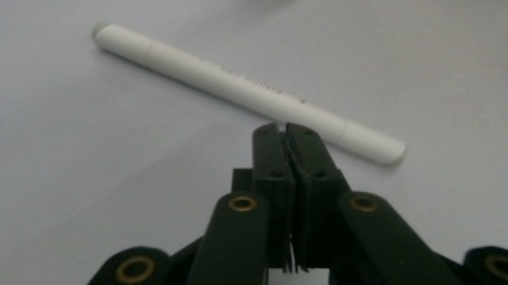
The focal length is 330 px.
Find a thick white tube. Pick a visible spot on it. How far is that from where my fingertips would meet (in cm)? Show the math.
Where the fingertips would meet: pixel (275, 154), depth ≈ 11.4 cm
Thick white tube: pixel (260, 98), depth ≈ 14.7 cm
Ahead = object depth − fingertip depth = 14.7 − 11.4 = 3.3 cm
Right of the fingertips ≈ -0.4 cm
Down from the fingertips ≈ -2.3 cm
Total distance = √(ahead² + right² + down²) = √(3.3² + (-0.4)² + (-2.3)²) = 4.0 cm
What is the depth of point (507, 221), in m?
0.14
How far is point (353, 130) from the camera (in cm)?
14.4
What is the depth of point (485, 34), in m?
0.20
